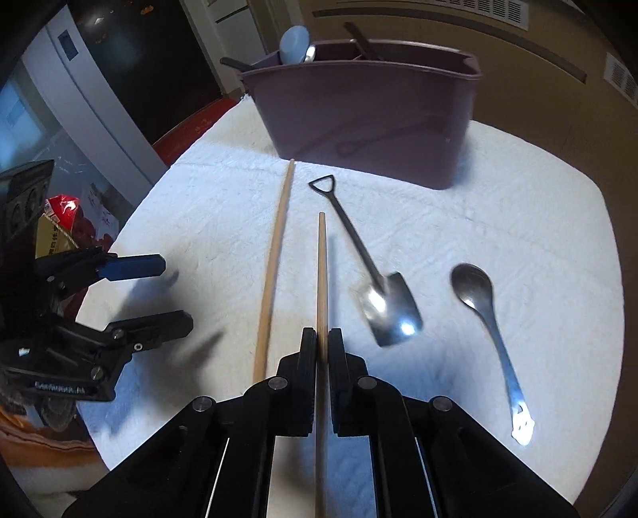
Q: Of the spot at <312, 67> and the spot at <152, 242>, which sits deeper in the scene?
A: the spot at <152, 242>
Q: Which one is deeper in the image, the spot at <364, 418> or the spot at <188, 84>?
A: the spot at <188, 84>
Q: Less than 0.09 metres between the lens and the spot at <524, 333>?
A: nope
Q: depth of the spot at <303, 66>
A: 0.126 metres
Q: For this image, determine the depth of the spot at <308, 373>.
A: 0.086 metres
